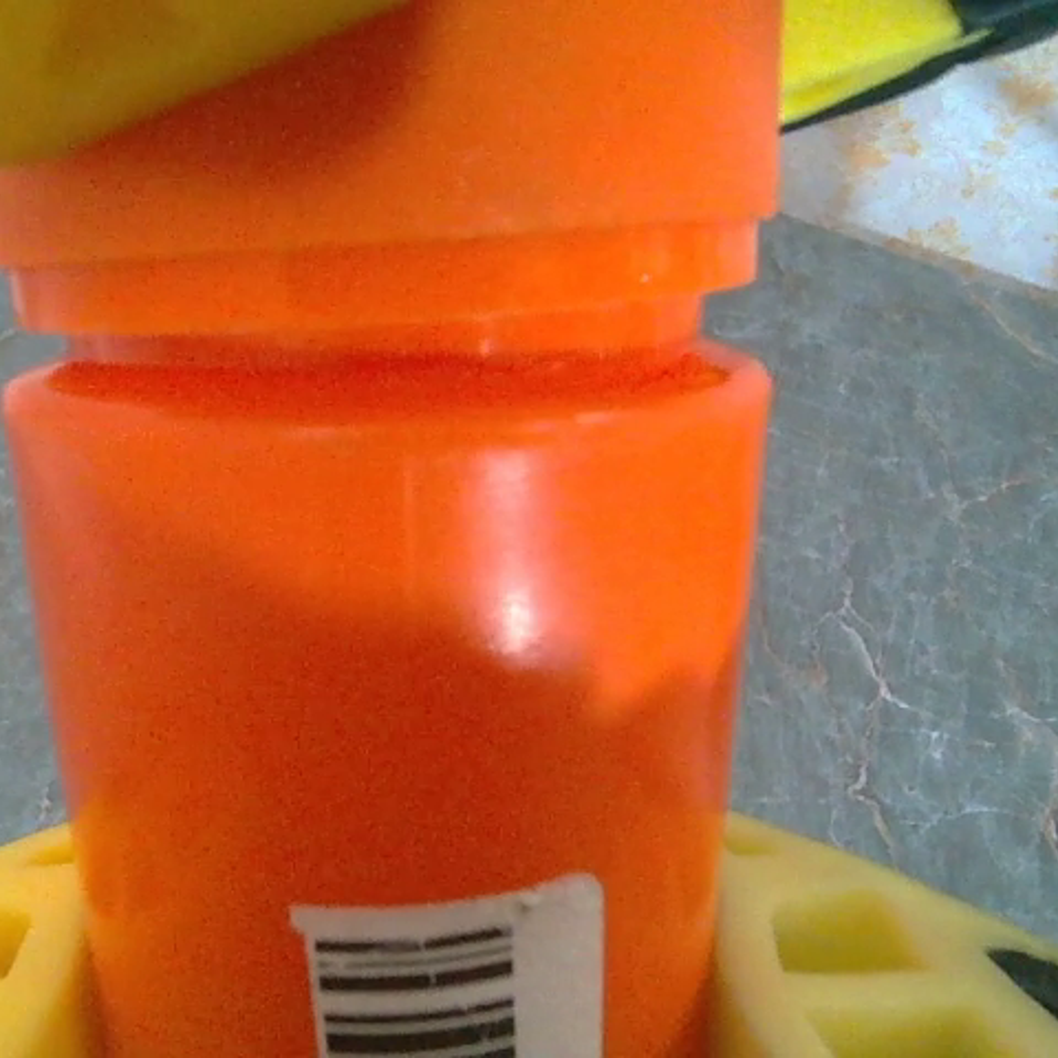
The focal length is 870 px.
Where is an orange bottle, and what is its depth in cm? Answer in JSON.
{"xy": [386, 457], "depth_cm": 4.4}
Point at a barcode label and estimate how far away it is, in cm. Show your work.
Location: (490, 975)
Endpoints: (309, 966), (602, 966)
Apparent span = 602 - 309 = 293 px
Physical span ~ 1.9 cm
Distance = focal length * physical span / apparent span = 870 * 1.9 / 293 = 5.6 cm
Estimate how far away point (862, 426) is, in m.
0.431
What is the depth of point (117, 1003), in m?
0.062
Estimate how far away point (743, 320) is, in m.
0.482
